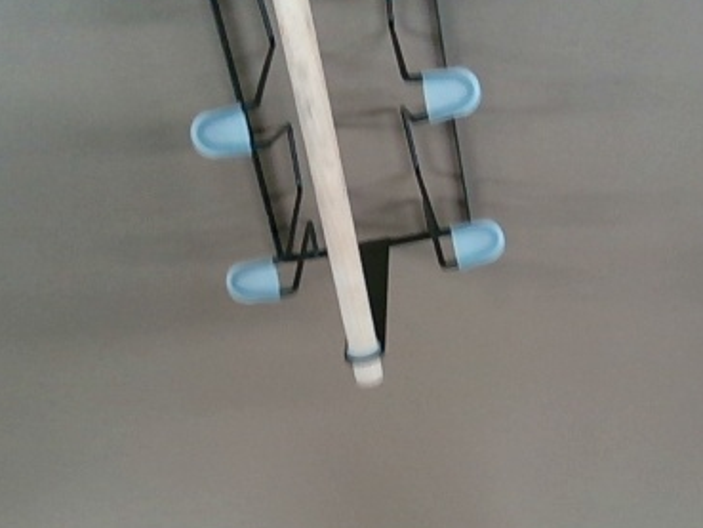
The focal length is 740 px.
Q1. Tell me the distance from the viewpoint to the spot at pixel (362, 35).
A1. Maybe 46.2 cm.

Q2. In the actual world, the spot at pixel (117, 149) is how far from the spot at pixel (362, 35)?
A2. roughly 17.2 cm

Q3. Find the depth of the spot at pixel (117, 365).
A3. Roughly 55.0 cm from the viewpoint.

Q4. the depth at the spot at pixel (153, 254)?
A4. Its depth is about 51.9 cm.

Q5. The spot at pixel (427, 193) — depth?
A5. Looks like 49.2 cm.

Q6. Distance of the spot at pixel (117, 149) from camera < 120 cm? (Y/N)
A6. Y

